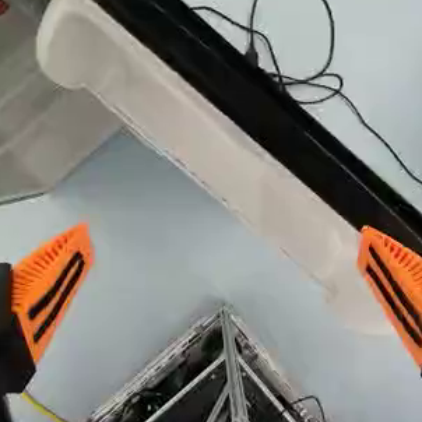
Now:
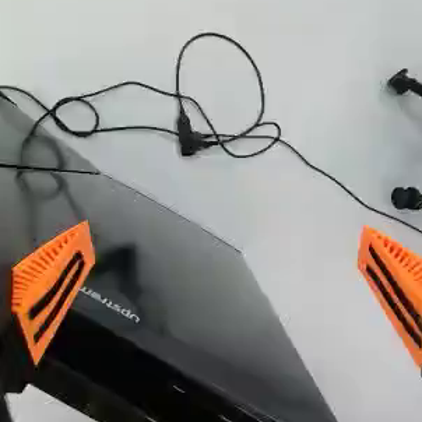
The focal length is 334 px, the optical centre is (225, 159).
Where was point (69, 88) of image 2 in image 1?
hidden
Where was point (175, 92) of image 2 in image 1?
[248, 26]
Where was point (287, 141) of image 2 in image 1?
[347, 96]
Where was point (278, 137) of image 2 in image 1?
[339, 90]
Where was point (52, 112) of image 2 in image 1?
hidden
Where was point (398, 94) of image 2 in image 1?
out of view
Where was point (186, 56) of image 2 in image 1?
out of view
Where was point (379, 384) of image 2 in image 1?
[386, 341]
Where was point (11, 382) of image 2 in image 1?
on the gripper
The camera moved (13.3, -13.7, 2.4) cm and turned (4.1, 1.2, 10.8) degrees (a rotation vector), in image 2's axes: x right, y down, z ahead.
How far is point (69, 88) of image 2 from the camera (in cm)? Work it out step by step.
Same point in image 1: hidden, so can't triangulate
Depth by eye ~ 101.2 cm
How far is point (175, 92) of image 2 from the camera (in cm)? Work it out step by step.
Same point in image 1: (248, 26)
Lens distortion: small
Without the rotation = (248, 26) rotated by (-4.1, -1.2, -10.8) degrees = (218, 52)
Parallax in x = 218 - 175 = 43 px
Pixels from centre = 218 - 225 = -7 px
Depth = (focal length * move right - pixels from centre * move ahead) / parallax = (334 * 13.3 - (-7) * 2.4) / 43 = (4442.2 - (-16.8)) / 43 = 4459 / 43 = 103.7 cm
